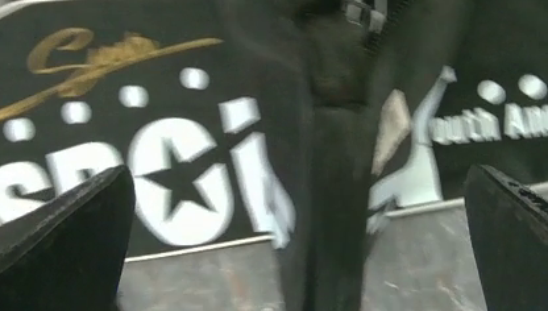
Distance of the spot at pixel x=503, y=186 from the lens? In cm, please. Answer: Approximately 12.4 cm.
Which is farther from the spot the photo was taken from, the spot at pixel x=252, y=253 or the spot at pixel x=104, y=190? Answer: The spot at pixel x=252, y=253.
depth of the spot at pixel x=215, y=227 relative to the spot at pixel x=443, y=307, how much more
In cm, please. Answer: Approximately 6.1 cm.
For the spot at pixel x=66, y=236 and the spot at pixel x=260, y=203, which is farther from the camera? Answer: The spot at pixel x=260, y=203.
